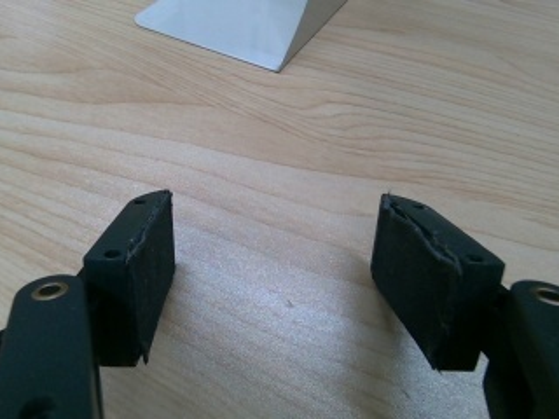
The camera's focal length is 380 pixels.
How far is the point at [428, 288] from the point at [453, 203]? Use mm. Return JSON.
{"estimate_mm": 62}

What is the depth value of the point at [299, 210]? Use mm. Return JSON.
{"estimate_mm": 120}

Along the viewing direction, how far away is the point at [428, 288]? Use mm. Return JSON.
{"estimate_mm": 75}

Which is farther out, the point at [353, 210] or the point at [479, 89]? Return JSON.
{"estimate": "point at [479, 89]"}

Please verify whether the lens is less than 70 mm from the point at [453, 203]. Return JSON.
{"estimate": false}

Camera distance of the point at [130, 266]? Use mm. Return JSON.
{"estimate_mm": 63}

